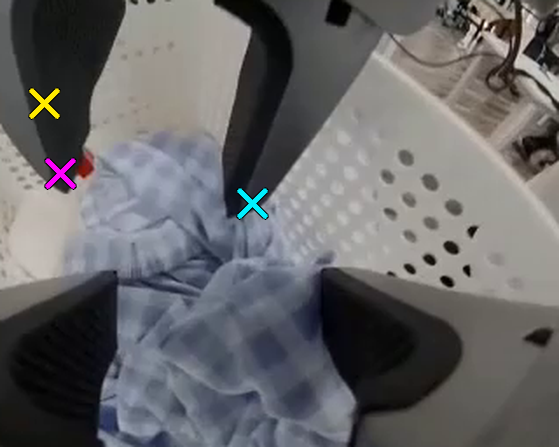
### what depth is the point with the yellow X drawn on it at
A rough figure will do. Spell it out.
Seven centimetres

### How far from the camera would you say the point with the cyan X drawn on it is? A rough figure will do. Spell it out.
Twelve centimetres

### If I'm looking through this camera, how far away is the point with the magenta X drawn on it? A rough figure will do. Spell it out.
Nine centimetres

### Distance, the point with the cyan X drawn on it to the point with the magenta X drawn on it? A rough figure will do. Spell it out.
Nine centimetres

